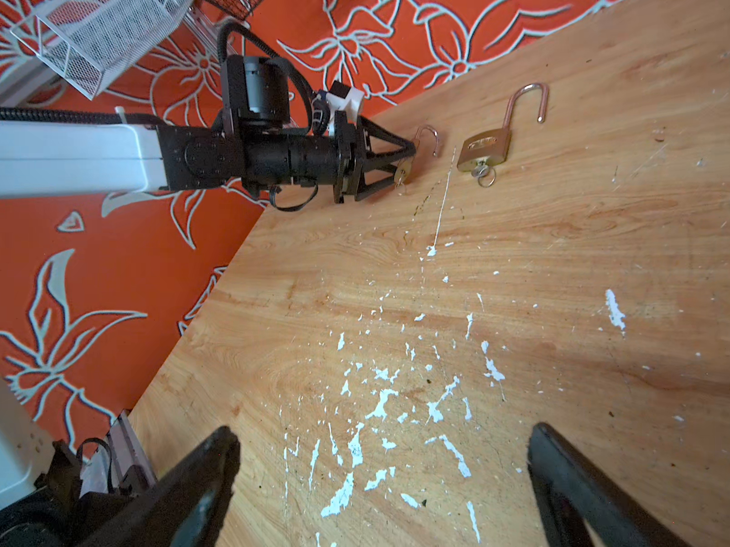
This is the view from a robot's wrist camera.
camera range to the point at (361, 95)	416 millimetres
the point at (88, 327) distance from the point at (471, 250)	722 millimetres
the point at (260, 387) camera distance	407 millimetres
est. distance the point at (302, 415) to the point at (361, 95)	383 millimetres
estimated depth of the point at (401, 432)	253 millimetres
